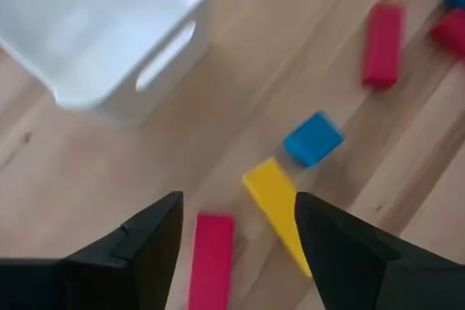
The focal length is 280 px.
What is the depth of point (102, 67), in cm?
25.0
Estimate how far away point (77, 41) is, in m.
0.255
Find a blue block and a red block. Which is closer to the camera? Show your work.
Blue block: at (315, 138), depth ≈ 20.8 cm
Red block: at (382, 56), depth ≈ 23.6 cm
Compare the depths: 20.8 < 23.6
Closer to the camera: blue block
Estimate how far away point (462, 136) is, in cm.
23.7
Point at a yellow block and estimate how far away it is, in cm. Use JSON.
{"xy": [267, 183], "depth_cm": 22.1}
